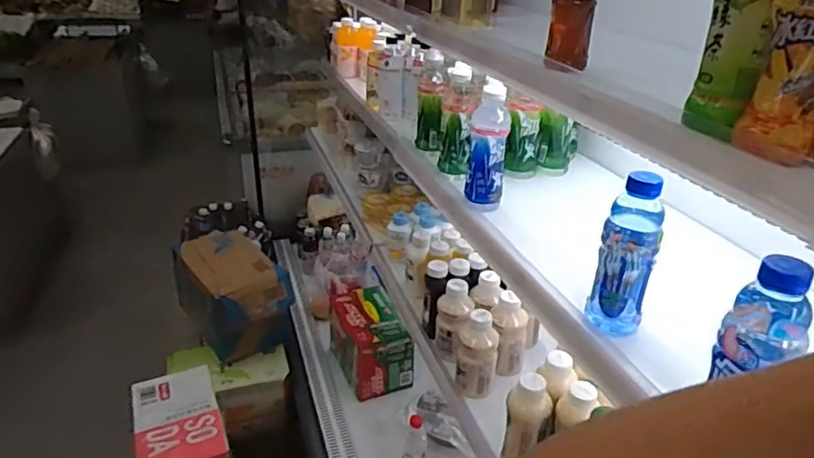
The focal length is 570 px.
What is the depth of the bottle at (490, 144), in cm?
101.2
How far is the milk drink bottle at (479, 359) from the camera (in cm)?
100.8
